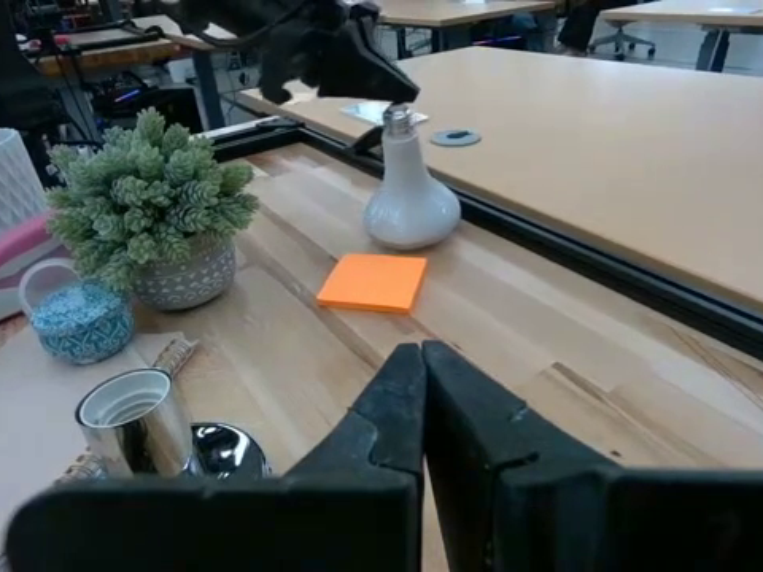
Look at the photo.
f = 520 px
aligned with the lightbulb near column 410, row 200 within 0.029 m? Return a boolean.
false
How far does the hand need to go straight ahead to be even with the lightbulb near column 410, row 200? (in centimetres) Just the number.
35.3
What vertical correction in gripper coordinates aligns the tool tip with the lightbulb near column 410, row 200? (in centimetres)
3.9 down
